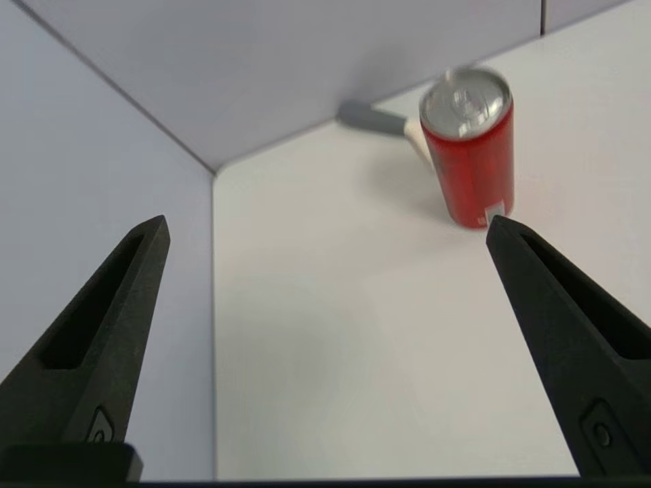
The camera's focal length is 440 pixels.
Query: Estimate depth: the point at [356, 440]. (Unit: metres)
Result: 0.375
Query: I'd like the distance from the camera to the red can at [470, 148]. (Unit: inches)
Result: 11.3
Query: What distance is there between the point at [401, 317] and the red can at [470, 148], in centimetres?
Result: 17.5
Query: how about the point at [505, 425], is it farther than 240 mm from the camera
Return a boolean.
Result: true
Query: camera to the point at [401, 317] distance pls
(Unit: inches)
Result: 15.9
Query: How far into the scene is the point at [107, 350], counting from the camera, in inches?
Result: 3.0
